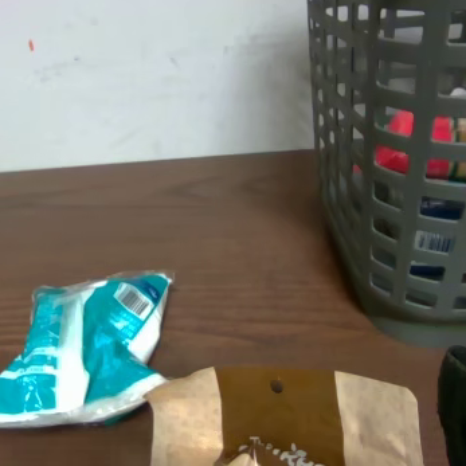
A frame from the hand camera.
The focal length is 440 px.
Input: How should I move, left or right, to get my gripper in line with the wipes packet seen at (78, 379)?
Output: left
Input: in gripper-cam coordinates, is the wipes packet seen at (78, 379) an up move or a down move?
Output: down
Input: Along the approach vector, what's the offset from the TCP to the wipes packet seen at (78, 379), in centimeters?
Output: 12.1 cm
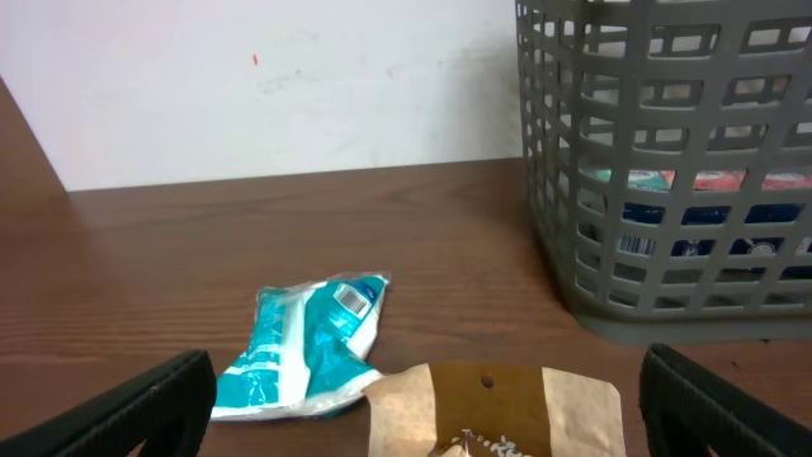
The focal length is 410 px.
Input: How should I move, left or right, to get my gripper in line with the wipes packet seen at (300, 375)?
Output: left
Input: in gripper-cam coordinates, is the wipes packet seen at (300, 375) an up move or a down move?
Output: down
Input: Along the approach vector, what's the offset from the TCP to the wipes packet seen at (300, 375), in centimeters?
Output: 12.1 cm
